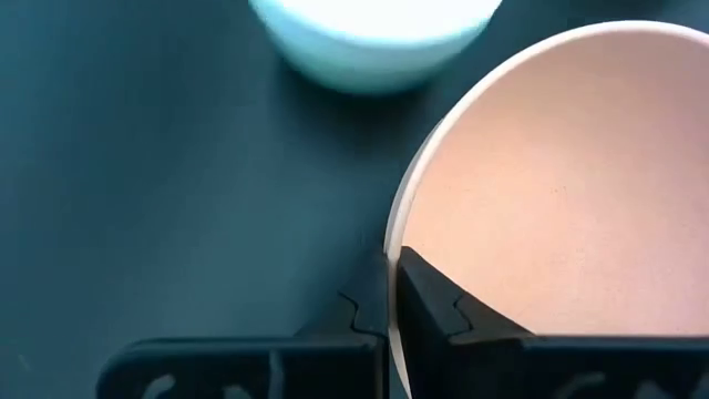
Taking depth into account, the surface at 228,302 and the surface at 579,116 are 211 mm apart.
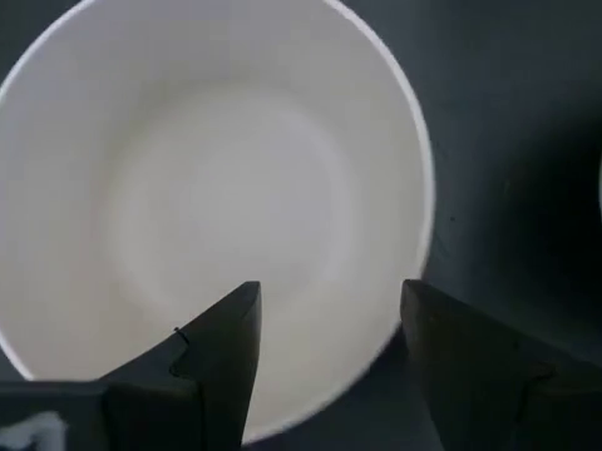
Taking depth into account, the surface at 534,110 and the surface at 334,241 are 109 mm apart.
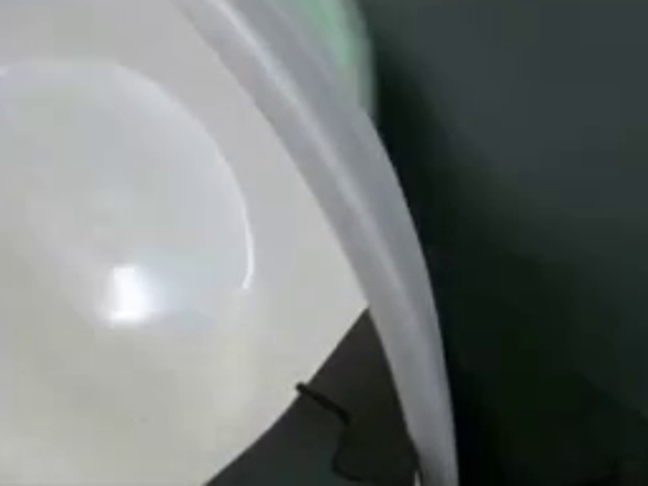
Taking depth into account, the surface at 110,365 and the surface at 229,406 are 26 mm apart.
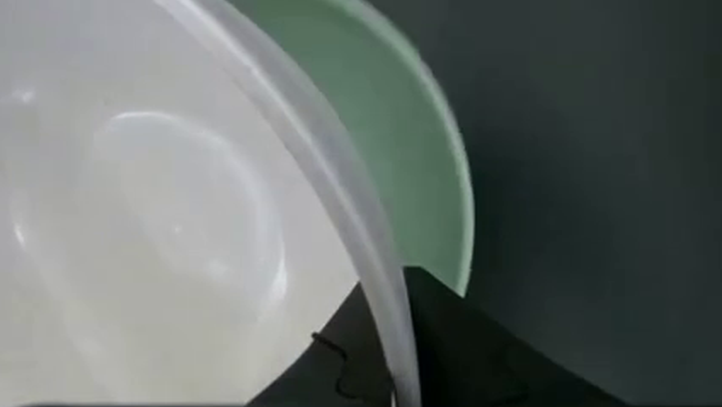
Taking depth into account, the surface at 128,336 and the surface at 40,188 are 45 mm apart.
